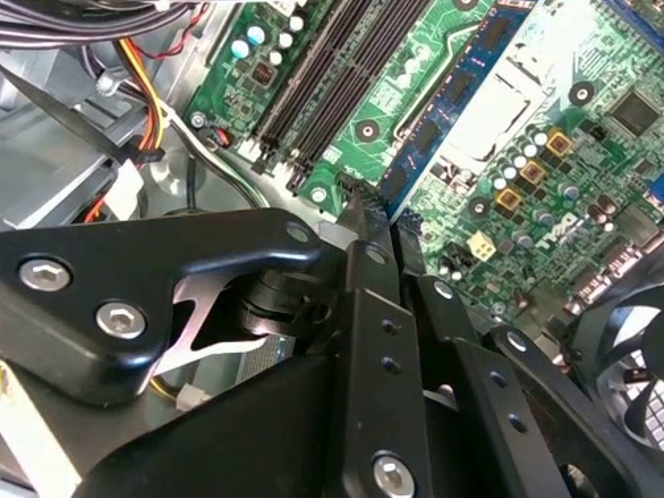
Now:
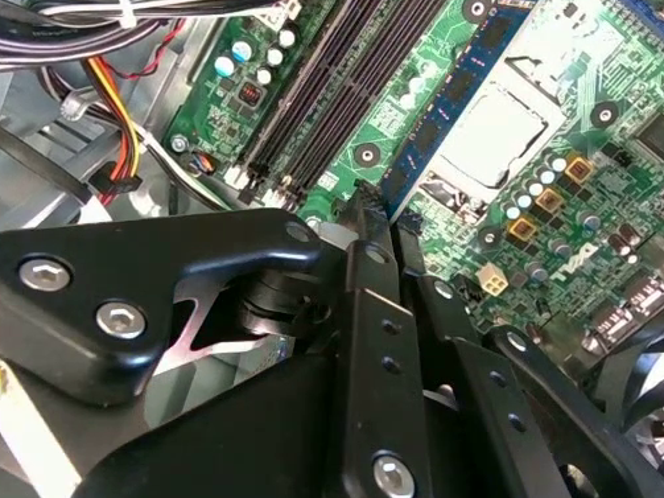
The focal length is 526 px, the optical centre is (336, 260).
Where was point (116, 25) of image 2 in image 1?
[152, 8]
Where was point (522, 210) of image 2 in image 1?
[508, 181]
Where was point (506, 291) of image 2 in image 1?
[494, 257]
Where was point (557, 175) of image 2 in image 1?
[540, 148]
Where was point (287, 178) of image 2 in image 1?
[295, 152]
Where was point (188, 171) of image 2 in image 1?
[205, 145]
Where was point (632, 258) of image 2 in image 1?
[609, 226]
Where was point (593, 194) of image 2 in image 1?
[573, 167]
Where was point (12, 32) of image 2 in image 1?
[66, 13]
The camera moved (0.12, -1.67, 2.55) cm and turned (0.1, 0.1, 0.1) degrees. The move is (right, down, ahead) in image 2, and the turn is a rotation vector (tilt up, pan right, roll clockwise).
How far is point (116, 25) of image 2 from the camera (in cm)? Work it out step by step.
In image 1: (152, 8)
Lens distortion: small
Without the rotation = (152, 8) rotated by (-0.1, -0.1, -0.1) degrees = (151, 9)
Disparity in x = 151 − 116 = 35 px
Pixels from centre = 151 − 336 = -185 px
Depth = (focal length × move right − pixels from centre × move ahead) ÷ disparity = (526 × 0.12 − (-185) × 2.55) ÷ 35 = (63.12 − (-471.75)) ÷ 35 = 534.87 ÷ 35 = 15.3 cm
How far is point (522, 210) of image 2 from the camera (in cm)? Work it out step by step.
In image 1: (508, 181)
Lens distortion: small
Without the rotation = (508, 181) rotated by (-0.1, -0.1, -0.1) degrees = (507, 182)
Disparity in y = 182 − 210 = -28 px
Pixels from centre = 182 − 260 = -78 px
Depth = (focal length × move down − pixels from centre × move ahead) ÷ disparity = (526 × (-1.67) − (-78) × 2.55) ÷ (-28) = (-878.42 − (-198.9)) ÷ (-28) = -679.52 ÷ (-28) = 24.3 cm
